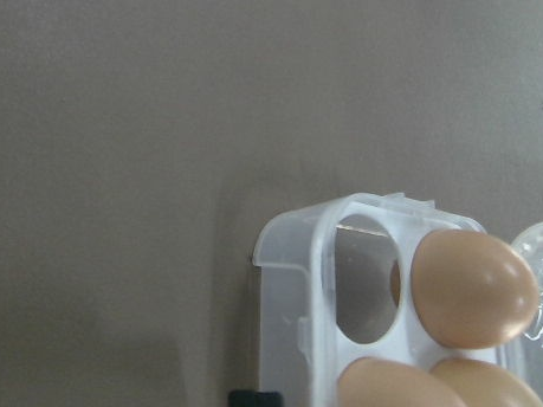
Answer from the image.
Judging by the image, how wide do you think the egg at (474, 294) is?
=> about 4.1cm
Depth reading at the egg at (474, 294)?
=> about 18.5cm
